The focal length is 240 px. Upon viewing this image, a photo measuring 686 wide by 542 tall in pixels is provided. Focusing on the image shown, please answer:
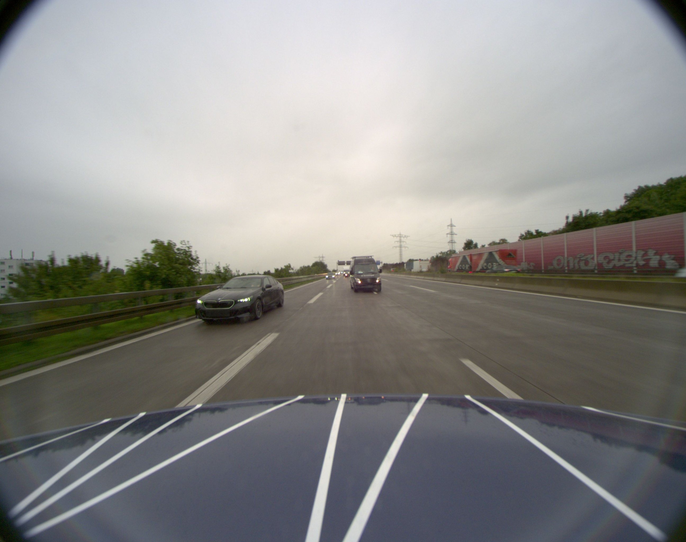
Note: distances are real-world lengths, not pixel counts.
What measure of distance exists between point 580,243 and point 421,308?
3626 cm

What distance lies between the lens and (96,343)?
568cm

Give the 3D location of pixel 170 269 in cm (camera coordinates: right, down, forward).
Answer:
(-1037, -27, 1436)

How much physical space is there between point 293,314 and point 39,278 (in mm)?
17418

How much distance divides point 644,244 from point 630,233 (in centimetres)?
189

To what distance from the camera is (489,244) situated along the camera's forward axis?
58.9 m

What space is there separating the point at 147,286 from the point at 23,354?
10513 mm

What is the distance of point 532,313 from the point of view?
326 inches

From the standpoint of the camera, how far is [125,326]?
7.11m

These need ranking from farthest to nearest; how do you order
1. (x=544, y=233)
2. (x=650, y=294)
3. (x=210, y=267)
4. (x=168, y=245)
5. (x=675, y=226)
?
(x=544, y=233)
(x=675, y=226)
(x=210, y=267)
(x=168, y=245)
(x=650, y=294)

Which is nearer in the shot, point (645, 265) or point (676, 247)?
point (676, 247)

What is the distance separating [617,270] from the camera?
26982 millimetres

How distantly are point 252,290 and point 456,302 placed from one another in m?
9.19

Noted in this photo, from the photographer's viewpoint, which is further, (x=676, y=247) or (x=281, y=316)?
(x=676, y=247)

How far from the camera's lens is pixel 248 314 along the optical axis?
7554mm

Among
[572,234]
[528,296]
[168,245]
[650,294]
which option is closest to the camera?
[650,294]

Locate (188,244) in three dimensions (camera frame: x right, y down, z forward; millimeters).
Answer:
(-10683, -1975, 16486)

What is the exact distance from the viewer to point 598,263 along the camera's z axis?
29788mm

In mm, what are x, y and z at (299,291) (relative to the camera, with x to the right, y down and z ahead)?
(-3905, 1572, 20951)

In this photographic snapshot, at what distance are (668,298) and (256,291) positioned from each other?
14.1m

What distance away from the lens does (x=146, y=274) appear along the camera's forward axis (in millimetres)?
13583

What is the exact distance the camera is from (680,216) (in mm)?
22310

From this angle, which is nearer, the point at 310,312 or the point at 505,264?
the point at 310,312
